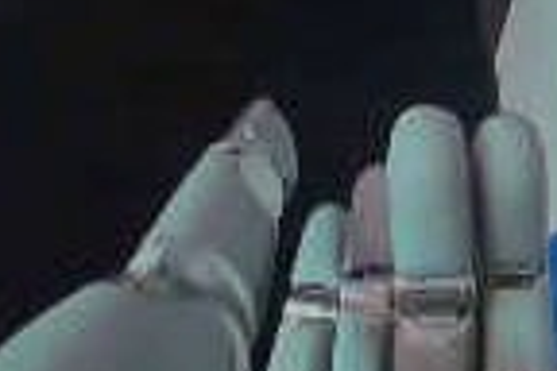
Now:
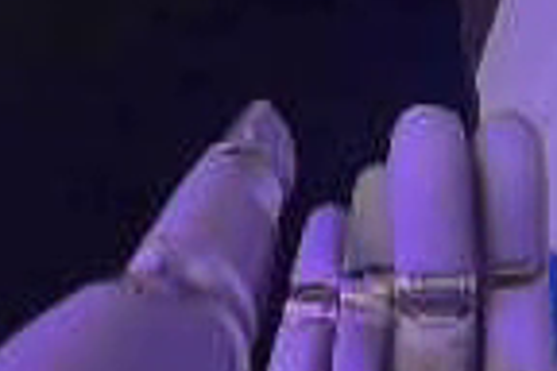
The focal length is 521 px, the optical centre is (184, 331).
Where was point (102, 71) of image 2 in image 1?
[116, 61]
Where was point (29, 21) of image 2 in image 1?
[41, 13]
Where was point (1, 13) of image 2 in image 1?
[14, 6]
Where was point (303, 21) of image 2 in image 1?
[317, 6]
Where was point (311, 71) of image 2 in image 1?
[326, 56]
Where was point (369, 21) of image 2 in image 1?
[384, 4]
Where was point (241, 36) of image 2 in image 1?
[255, 23]
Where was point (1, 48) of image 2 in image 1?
[15, 41]
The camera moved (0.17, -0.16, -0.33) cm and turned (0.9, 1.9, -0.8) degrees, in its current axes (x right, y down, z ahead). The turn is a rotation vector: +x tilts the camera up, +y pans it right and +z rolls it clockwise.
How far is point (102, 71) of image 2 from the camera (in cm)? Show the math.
In image 1: (116, 61)
Lens distortion: too large to triangulate
Estimated depth ≈ 111.0 cm
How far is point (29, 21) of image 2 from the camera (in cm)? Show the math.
In image 1: (41, 13)
Lens distortion: too large to triangulate
Estimated depth ≈ 122.8 cm
